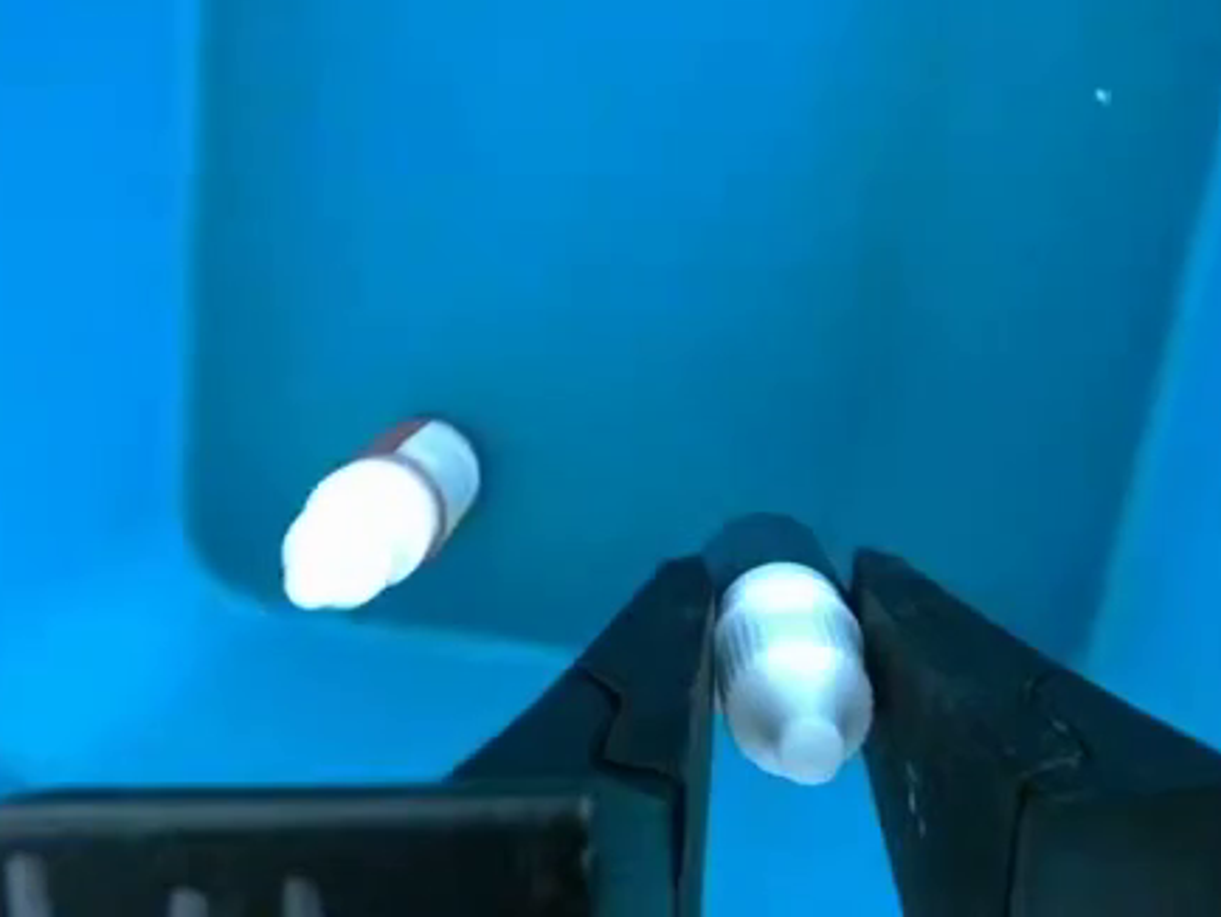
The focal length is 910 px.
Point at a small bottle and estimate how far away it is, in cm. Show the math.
Position in the image: (386, 507)
Endpoints: (342, 469), (414, 569)
Size in pixels = sqrt((414 - 342)**2 + (569 - 469)**2) = 123 px
Physical size ~ 1.7 cm
Depth = focal length * physical size / size in pixels = 910 * 1.7 / 123 = 12.6 cm
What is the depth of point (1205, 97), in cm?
13.8
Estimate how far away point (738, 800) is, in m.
0.135
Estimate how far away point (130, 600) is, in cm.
14.9
